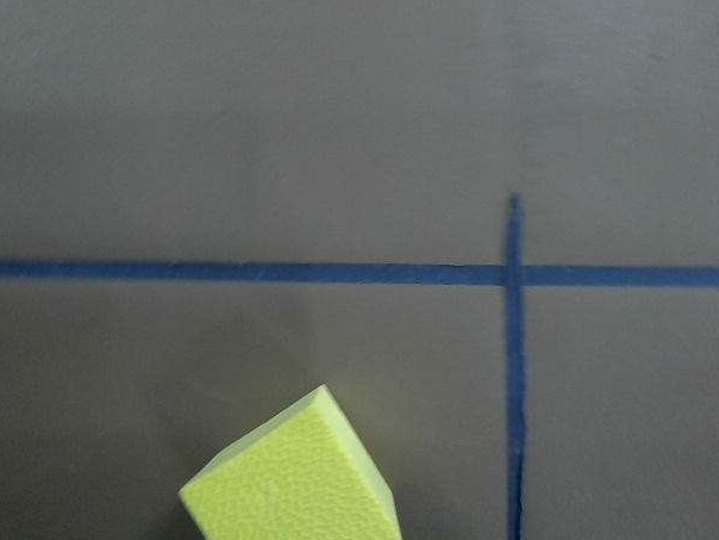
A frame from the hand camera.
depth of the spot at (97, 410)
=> 251 mm.
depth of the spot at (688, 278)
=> 253 mm.
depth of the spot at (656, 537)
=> 245 mm.
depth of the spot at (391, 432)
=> 248 mm.
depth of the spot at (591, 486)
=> 246 mm.
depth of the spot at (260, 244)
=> 256 mm.
